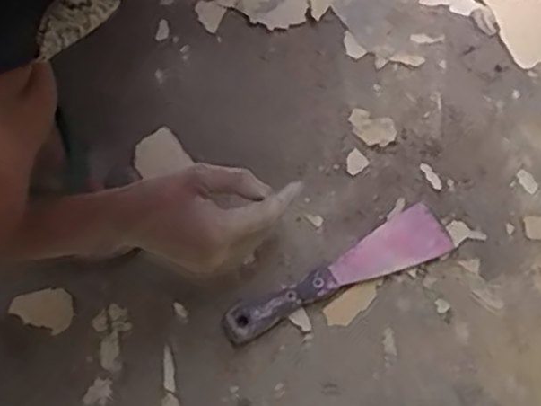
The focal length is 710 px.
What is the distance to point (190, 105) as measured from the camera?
66.0 centimetres

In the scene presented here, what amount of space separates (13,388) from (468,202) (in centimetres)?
43.0

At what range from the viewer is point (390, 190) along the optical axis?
24.71 inches

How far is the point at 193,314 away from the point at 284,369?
9.0 centimetres

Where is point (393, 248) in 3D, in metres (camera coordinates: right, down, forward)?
(0.106, 0.039, 0.614)

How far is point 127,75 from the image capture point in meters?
0.664

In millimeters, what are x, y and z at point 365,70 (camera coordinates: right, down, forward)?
(88, -123, 659)

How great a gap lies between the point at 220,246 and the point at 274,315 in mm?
107

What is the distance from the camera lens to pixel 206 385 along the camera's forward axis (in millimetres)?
588

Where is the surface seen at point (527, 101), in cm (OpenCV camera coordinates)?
(23.4, -9.2, 64.9)

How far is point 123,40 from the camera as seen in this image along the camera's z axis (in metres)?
0.676

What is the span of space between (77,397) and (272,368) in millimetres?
172

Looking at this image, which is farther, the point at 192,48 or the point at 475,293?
the point at 192,48

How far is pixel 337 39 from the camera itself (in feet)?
2.193

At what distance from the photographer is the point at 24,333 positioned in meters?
0.643

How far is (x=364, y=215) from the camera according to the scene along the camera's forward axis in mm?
623

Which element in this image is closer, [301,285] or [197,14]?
[301,285]

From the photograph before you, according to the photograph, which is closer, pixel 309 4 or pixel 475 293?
pixel 475 293

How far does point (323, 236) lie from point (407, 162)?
0.337 ft

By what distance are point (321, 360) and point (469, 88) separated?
0.283m

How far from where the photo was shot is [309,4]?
68.0 cm
